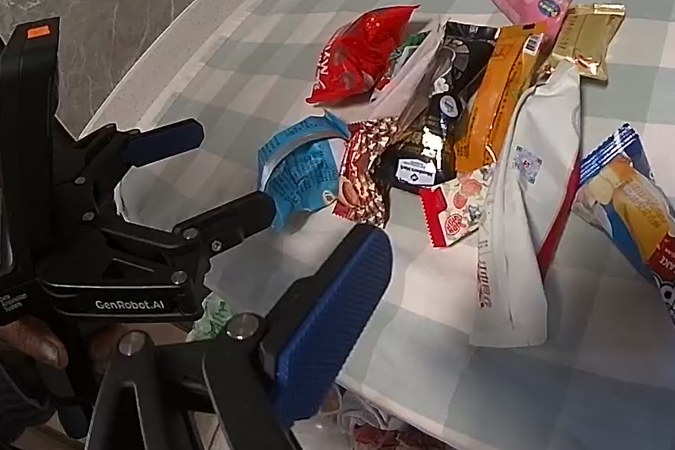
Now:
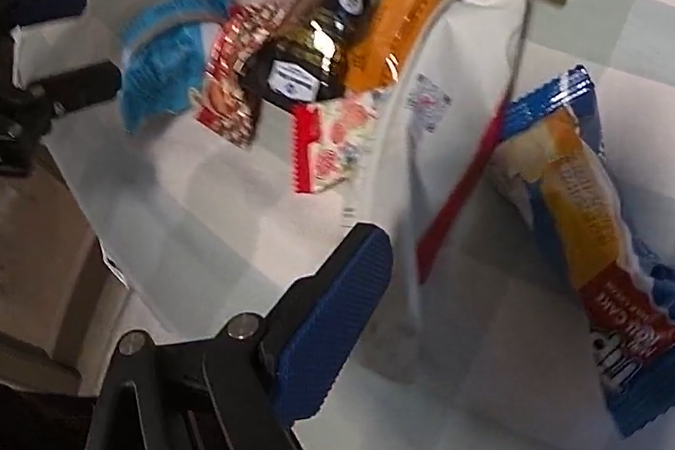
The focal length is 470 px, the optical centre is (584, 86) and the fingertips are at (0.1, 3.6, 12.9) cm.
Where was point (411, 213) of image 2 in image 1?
[530, 242]
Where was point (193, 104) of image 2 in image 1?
[327, 201]
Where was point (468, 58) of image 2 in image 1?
[547, 132]
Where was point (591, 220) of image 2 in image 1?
[648, 213]
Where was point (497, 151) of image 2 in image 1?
[578, 192]
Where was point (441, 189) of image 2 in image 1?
[545, 223]
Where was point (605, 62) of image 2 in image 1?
[643, 120]
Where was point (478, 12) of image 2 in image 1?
[547, 100]
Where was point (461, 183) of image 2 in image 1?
[558, 217]
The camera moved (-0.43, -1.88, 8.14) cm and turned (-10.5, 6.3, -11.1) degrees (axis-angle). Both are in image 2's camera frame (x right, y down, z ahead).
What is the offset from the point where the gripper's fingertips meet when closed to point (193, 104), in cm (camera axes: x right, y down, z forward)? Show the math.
In image 1: (327, 201)
Lens distortion: too large to triangulate
Depth by eye ~ 19.1 cm
Right of the camera ~ -21.4 cm
Down from the camera ~ 1.0 cm
From the fingertips = (right, down, depth) - fingertips = (-21.4, 1.0, 19.1) - (0.1, 3.6, 12.9) = (-21.5, -2.6, 6.2) cm
Would the fingertips close on that exact spot? no
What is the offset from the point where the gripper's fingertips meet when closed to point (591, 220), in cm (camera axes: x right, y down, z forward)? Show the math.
In image 1: (648, 213)
Lens distortion: small
Without the rotation = (648, 213) rotated by (10.5, -6.3, 11.1) degrees = (578, 128)
Disparity in y = 128 - 220 = -92 px
Pixels from centre = 128 - 86 = 42 px
Depth = (focal length * move down - pixels from centre * move ahead) / disparity = (470 * (-1.88) - 42 * 8.14) / (-92) = (-883.6 - 341.88) / (-92) = -1225.48 / (-92) = 13.3 cm
Right of the camera = (x - centre x) * depth / focal length = (591 - 584) * 13.3 / 470 = 0.2 cm
Down from the camera = (y - centre y) * depth / focal length = (220 - 86) * 13.3 / 470 = 3.8 cm
From the fingertips = (right, down, depth) - fingertips = (0.2, 3.8, 13.3) - (0.1, 3.6, 12.9) = (0.1, 0.2, 0.4) cm
Would the fingertips close on that exact spot? yes
